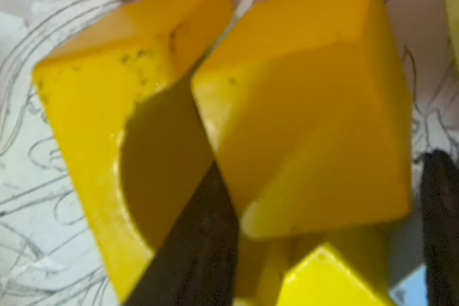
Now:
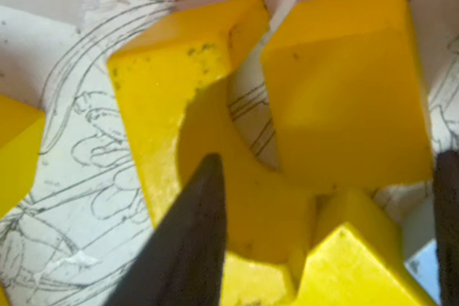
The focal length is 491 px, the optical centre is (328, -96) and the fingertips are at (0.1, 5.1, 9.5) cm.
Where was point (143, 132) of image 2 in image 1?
[79, 152]
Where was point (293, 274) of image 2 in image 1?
out of view
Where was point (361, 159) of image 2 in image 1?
[325, 190]
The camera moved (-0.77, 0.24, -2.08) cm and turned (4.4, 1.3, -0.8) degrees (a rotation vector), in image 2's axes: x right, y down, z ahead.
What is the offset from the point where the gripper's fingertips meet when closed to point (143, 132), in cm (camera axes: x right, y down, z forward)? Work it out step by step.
In image 1: (79, 152)
Lens distortion: small
With the camera's turn undone = (79, 152) rotated by (-4.4, -1.3, 0.8) degrees = (50, 201)
Parallax in x = 50 - 143 = -93 px
Pixels from centre = 50 - 328 = -278 px
Depth = (focal length × move right - pixels from centre × move ahead) / parallax = (491 × (-0.77) - (-278) × (-2.08)) / (-93) = (-378.07 - 578.24) / (-93) = -956.31 / (-93) = 10.3 cm
Right of the camera ≈ -3.9 cm
Down from the camera ≈ 4.5 cm
From the fingertips = (right, down, depth) - fingertips = (-3.9, 4.5, 10.3) - (0.1, 5.1, 9.5) = (-4.0, -0.6, 0.8) cm
Would closing now pinch that exact spot? maybe
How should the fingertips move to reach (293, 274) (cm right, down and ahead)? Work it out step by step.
In image 1: out of view, so can't triangulate
Estimated depth ≈ 10.6 cm
Right of the camera ≈ -0.8 cm
Down from the camera ≈ 7.5 cm
From the fingertips = (right, down, depth) - fingertips = (-0.8, 7.5, 10.6) - (0.1, 5.1, 9.5) = (-0.9, 2.4, 1.1) cm
Would closing now pinch that exact spot? no
